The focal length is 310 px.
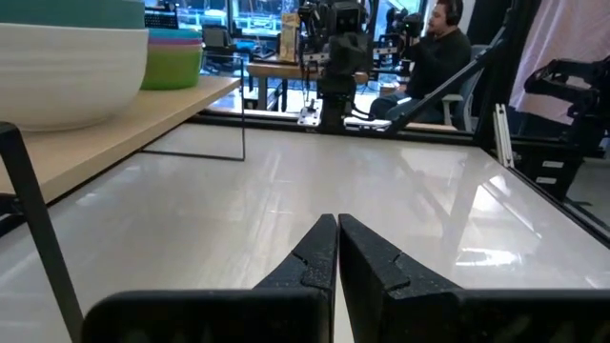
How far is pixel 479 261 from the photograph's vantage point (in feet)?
1.212

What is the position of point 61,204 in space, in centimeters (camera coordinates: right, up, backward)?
(-33.7, -4.1, -41.8)

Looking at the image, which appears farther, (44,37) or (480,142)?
(480,142)

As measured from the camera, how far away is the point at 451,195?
0.516m

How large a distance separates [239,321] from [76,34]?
0.242 meters

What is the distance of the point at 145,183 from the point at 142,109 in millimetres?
218

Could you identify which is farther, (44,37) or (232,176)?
(232,176)

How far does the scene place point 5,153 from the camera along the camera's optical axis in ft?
0.456

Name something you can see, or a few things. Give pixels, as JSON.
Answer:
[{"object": "headset", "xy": [454, 13]}]

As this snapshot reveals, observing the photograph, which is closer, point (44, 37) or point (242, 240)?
point (44, 37)

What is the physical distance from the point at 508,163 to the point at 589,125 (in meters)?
0.213

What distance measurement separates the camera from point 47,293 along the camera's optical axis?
28.6 centimetres

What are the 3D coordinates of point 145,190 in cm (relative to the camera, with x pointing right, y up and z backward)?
(-24.7, -2.4, -46.7)

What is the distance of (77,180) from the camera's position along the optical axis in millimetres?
184

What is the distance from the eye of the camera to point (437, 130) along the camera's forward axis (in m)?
0.807

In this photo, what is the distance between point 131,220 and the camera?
1.307 ft

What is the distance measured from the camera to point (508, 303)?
35 mm

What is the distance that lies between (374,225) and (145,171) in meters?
0.388
